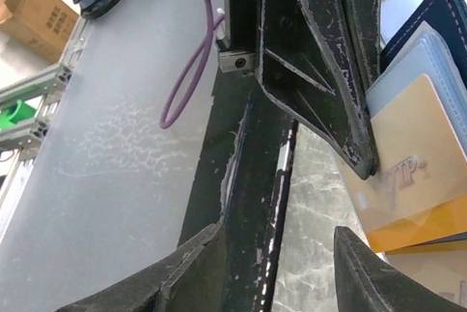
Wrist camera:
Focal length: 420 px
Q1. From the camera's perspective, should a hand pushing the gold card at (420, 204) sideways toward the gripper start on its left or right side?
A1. Right

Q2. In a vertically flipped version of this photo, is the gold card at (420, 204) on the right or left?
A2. Right

